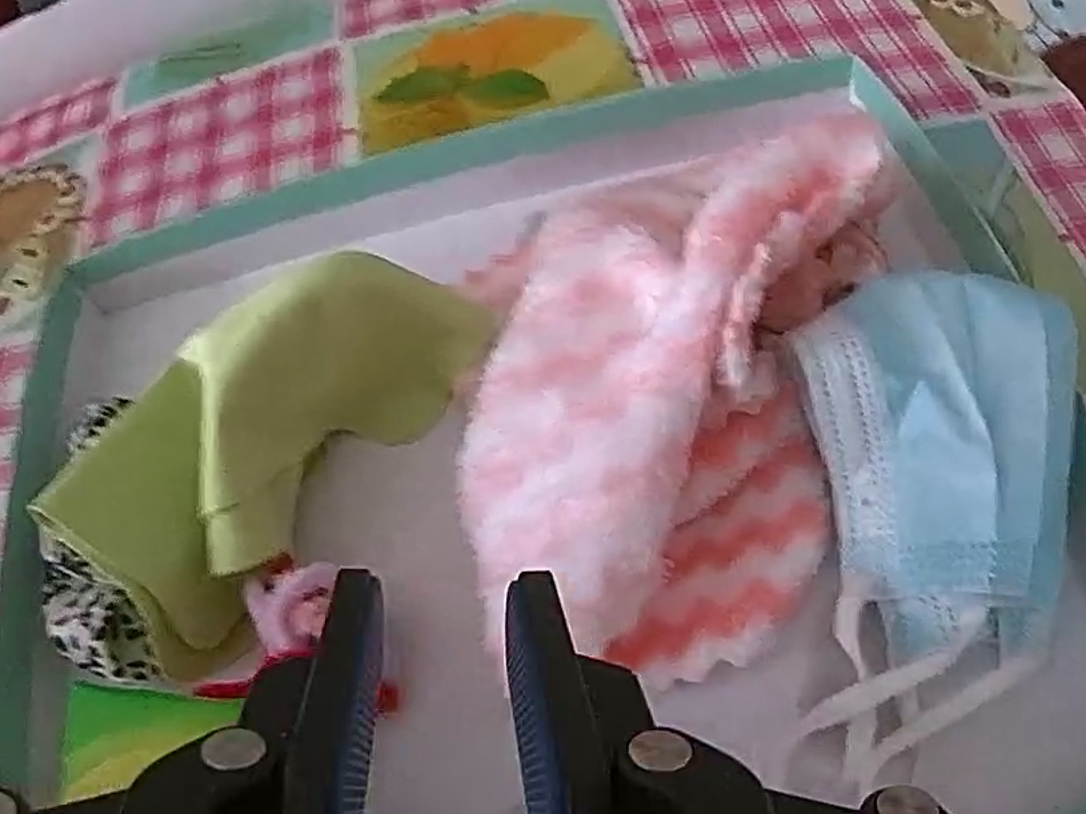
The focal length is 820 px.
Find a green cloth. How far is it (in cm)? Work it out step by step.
Position in the image: (185, 496)
Edge pixels: (124, 587), (412, 273)
Size in the image = sqrt((412 - 124)**2 + (587 - 273)**2) = 426 px
True size ~ 10.7 cm
Distance = focal length * true size / size in the image = 820 * 10.7 / 426 = 20.6 cm
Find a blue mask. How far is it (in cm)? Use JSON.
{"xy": [940, 387], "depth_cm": 15.7}
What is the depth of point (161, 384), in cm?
22.4
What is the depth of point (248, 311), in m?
0.206
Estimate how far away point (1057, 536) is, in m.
0.142
